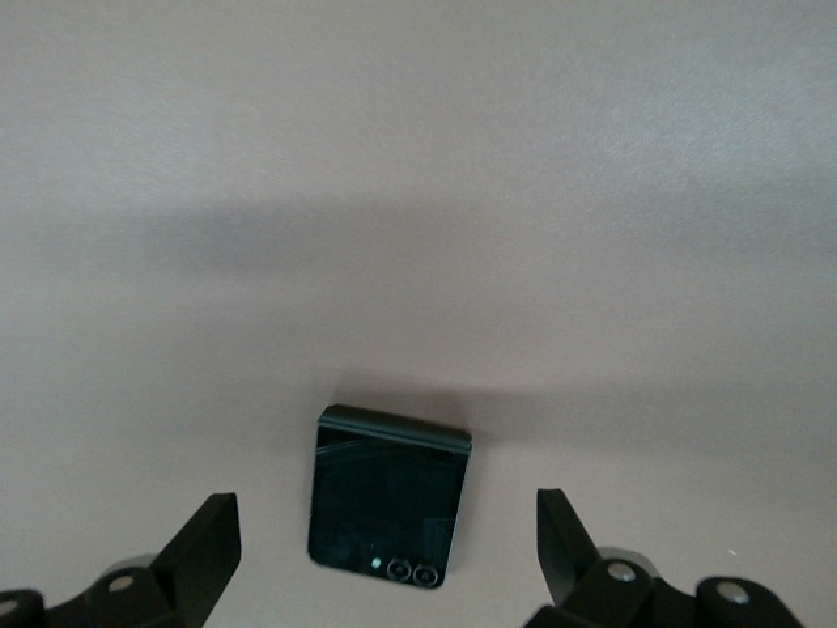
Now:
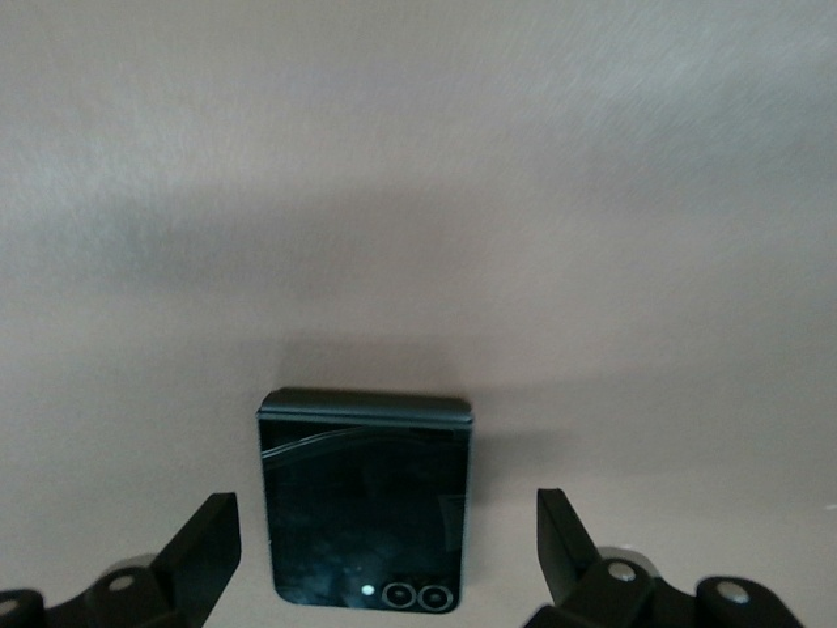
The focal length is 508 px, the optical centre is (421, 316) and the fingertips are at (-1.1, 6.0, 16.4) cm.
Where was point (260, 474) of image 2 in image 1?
[313, 465]
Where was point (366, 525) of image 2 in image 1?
[383, 513]
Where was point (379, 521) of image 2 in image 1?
[393, 512]
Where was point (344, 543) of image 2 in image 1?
[365, 525]
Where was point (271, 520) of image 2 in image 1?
[314, 499]
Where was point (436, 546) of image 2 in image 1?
[431, 537]
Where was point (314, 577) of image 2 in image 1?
[338, 547]
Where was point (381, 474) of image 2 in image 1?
[399, 478]
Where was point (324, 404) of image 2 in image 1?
[367, 421]
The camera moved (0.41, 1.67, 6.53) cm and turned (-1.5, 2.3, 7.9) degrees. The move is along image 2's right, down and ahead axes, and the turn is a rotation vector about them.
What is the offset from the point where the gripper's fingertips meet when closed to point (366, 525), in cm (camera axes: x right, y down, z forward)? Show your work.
In image 1: (383, 513)
Lens distortion: small
Corrected for the turn = (383, 513) rotated by (1.5, -2.3, -7.9) degrees = (389, 503)
Shift in x = 389 - 366 = 23 px
Pixels from centre = 389 - 421 = -32 px
Depth = (focal length * move right - pixels from centre * move ahead) / shift = (508 * 0.41 - (-32) * 6.53) / 23 = (208.28 - (-208.96)) / 23 = 417.24 / 23 = 18.1 cm
Right of the camera = (x - centre x) * depth / focal length = (366 - 421) * 18.1 / 508 = -2.0 cm
Down from the camera = (y - centre y) * depth / focal length = (525 - 316) * 18.1 / 508 = 7.4 cm
From the fingertips = (right, down, depth) - fingertips = (-2.0, 7.4, 18.1) - (-1.1, 6.0, 16.4) = (-0.9, 1.4, 1.7) cm
Between the fingers? no
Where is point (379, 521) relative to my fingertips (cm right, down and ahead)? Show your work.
In image 1: (393, 512)
Lens distortion: small
Corrected for the turn = (393, 512) rotated by (1.5, -2.3, -7.9) degrees = (399, 501)
Shift in x = 399 - 379 = 20 px
Pixels from centre = 399 - 421 = -22 px
Depth = (focal length * move right - pixels from centre * move ahead) / shift = (508 * 0.41 - (-22) * 6.53) / 20 = (208.28 - (-143.66)) / 20 = 351.94 / 20 = 17.6 cm
Right of the camera = (x - centre x) * depth / focal length = (379 - 421) * 17.6 / 508 = -1.5 cm
Down from the camera = (y - centre y) * depth / focal length = (521 - 316) * 17.6 / 508 = 7.1 cm
From the fingertips = (right, down, depth) - fingertips = (-1.5, 7.1, 17.6) - (-1.1, 6.0, 16.4) = (-0.4, 1.1, 1.2) cm
Between the fingers? maybe
